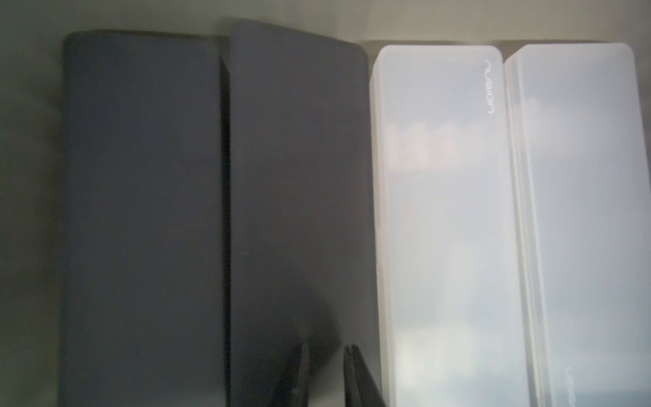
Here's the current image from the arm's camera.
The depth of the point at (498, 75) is 12.6 cm.
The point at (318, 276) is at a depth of 9.7 cm.
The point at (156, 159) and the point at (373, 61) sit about 11.4 cm from each other.
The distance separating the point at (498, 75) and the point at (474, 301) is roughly 11.5 cm.
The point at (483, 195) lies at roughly 12.1 cm from the camera.
